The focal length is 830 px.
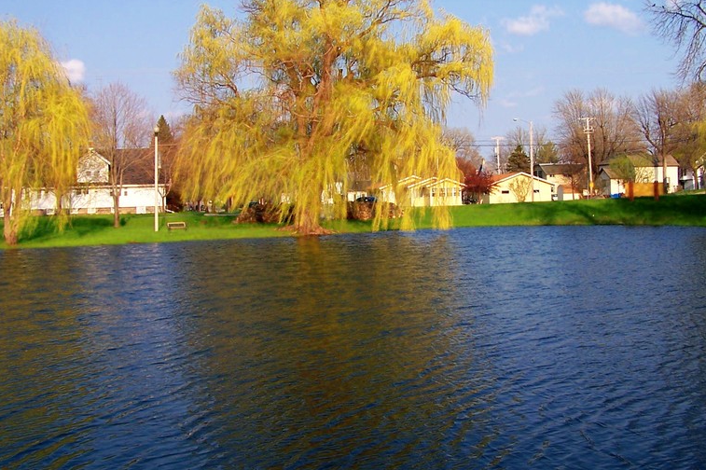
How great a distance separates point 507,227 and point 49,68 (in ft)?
103

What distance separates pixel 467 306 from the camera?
18957 millimetres

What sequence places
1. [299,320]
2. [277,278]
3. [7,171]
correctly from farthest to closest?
[7,171] → [277,278] → [299,320]

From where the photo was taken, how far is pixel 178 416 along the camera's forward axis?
10.8 m

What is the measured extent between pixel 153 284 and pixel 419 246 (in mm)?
16632

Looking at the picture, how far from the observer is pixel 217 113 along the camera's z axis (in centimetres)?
4764

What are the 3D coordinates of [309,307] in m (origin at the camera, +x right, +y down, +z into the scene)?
(-1.02, 1.69, 19.49)

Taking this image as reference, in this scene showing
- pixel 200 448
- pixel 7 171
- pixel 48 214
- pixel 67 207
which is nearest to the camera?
pixel 200 448

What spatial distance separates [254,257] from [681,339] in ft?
73.3

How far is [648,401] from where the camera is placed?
10692mm

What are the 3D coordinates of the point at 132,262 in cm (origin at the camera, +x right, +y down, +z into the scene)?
(-884, 110, 3370)

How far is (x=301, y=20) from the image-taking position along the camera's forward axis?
45.3 meters

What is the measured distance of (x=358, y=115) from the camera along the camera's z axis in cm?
4337

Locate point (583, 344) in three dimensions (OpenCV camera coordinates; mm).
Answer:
(3962, 1884, 14283)

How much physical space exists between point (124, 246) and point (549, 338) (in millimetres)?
33902

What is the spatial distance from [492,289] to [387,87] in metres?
23.0

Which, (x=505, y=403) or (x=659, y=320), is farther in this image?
(x=659, y=320)

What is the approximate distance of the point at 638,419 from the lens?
32.8ft

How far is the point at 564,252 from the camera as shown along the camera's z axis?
33847 mm

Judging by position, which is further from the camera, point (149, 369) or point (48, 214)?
point (48, 214)

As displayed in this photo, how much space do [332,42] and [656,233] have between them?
20.4 m

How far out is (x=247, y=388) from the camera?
12048 millimetres
